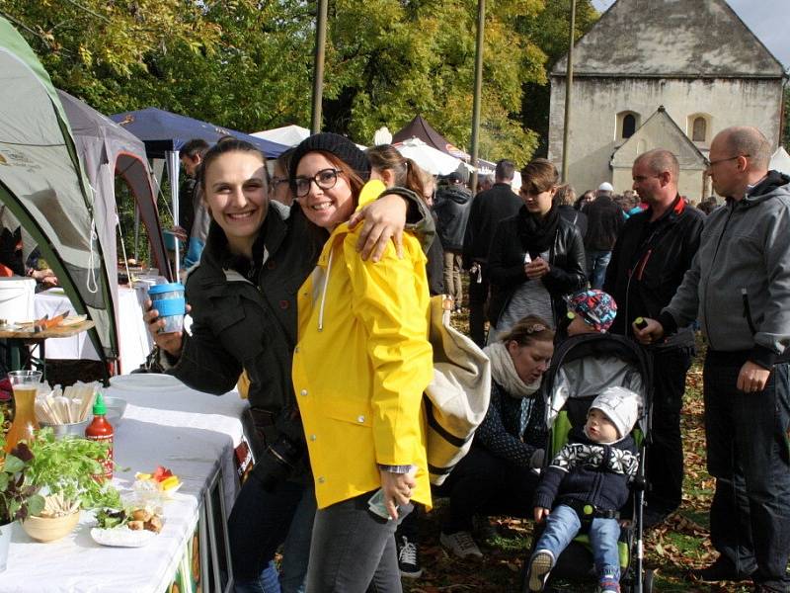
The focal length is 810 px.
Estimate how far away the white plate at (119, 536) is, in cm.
201.4
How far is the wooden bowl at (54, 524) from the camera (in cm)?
199.7
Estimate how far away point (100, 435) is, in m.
2.465
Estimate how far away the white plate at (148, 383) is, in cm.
373.4
